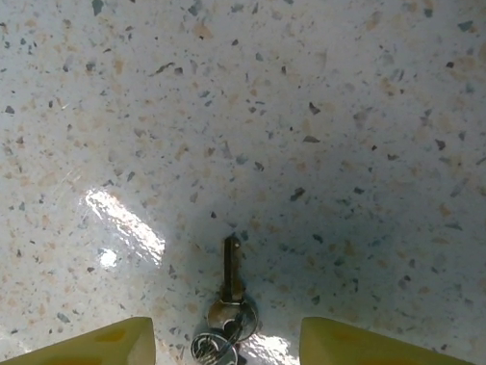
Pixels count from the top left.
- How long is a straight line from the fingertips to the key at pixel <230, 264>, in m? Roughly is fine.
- 0.02 m
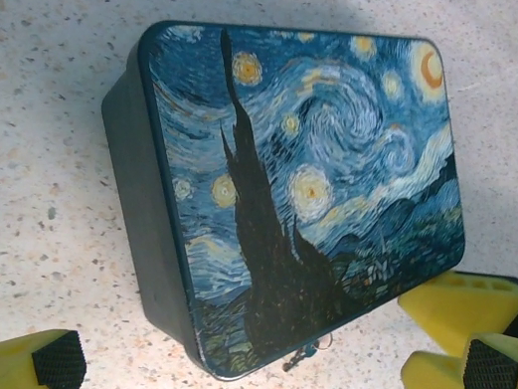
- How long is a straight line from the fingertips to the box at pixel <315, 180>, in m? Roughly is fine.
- 0.09 m
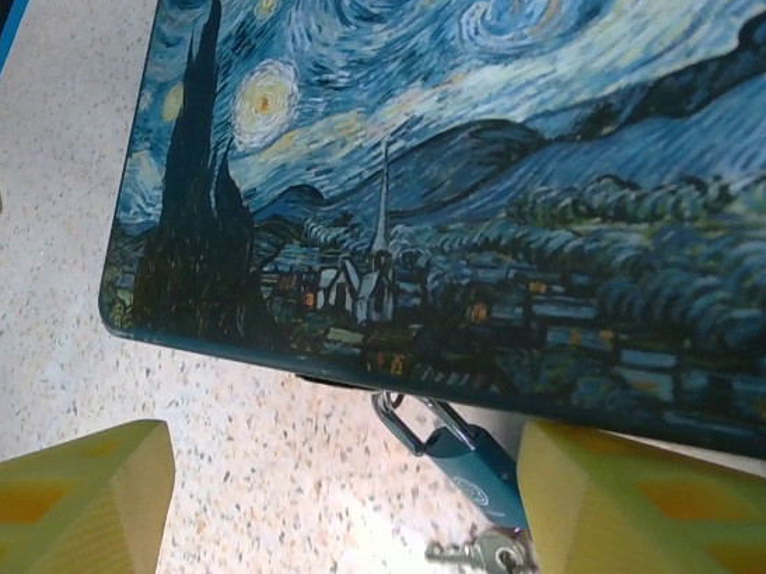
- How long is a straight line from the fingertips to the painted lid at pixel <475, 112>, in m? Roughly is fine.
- 0.06 m
